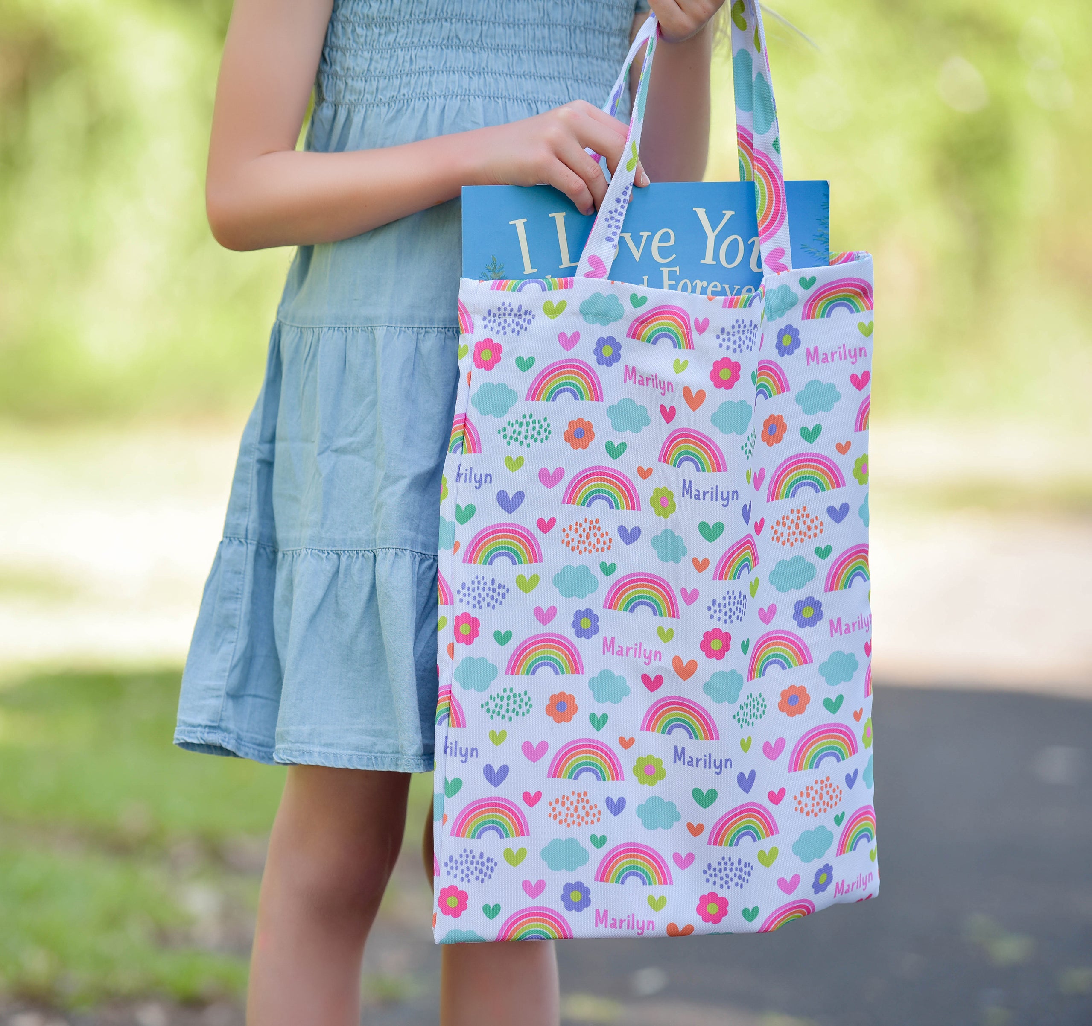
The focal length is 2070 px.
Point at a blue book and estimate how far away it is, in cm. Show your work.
Location: (650, 234)
Endpoints: (463, 237), (827, 234)
Span in pixels = sqrt((827 - 463)^2 + (237 - 234)^2) = 364 px
Actual span: about 26.0 cm
Depth = focal length * actual span / span in pixels = 2070 * 26.0 / 364 = 147.9 cm
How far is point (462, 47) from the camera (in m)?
1.568
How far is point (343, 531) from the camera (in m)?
1.527
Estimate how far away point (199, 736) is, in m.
1.547
